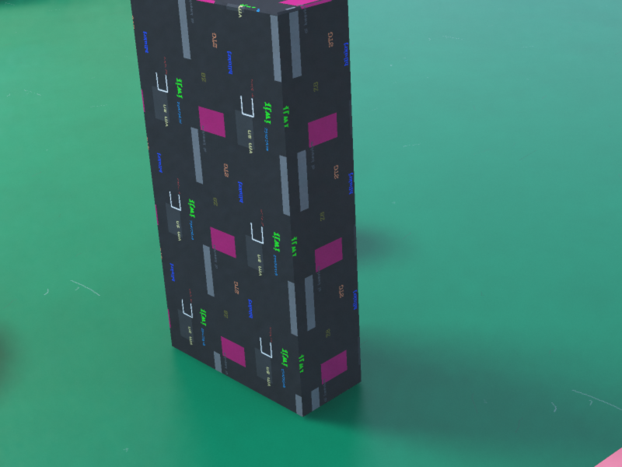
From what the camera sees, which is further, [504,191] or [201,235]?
[504,191]

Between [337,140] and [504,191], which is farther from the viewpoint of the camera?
[504,191]

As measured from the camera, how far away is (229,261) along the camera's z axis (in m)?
0.440

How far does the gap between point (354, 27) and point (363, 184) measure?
406mm

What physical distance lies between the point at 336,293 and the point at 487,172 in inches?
10.70

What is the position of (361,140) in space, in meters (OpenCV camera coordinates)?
(0.035, -0.065, 0.743)

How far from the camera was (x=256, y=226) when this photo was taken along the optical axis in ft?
1.374

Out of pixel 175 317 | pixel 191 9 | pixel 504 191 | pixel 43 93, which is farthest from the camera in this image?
pixel 43 93

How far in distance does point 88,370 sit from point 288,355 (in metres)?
0.106

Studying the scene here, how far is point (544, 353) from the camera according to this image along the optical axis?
0.476m

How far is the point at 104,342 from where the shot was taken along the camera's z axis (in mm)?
504

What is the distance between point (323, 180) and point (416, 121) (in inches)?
14.88

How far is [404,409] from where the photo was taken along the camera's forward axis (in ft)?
1.451

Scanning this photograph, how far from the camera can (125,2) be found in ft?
3.921

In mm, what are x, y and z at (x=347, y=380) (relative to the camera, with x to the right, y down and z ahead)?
(16, 63, 454)

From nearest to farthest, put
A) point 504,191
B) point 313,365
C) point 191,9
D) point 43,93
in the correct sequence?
1. point 191,9
2. point 313,365
3. point 504,191
4. point 43,93

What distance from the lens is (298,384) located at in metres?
0.434

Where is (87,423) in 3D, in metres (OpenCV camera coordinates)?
(-0.093, 0.079, 0.444)

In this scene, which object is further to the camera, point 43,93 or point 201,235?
point 43,93

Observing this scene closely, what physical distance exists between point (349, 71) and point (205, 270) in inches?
4.34

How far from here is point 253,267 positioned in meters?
0.429

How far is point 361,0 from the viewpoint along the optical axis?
3.760 ft

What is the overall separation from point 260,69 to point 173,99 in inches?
2.31
